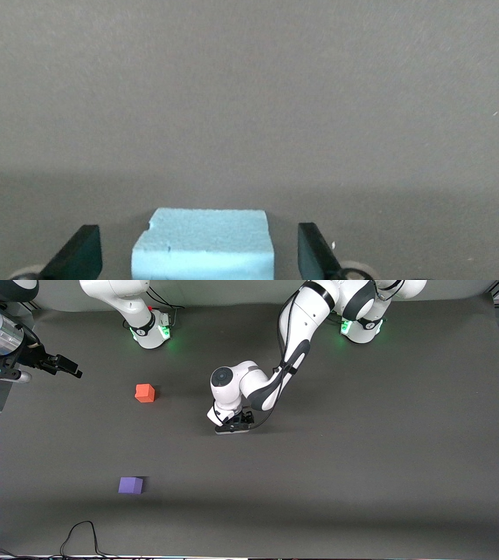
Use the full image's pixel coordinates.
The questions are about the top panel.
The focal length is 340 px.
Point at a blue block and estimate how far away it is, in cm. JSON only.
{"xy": [202, 271], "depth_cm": 14.1}
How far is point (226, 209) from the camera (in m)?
0.18
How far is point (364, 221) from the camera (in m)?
0.18
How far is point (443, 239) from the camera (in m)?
0.18
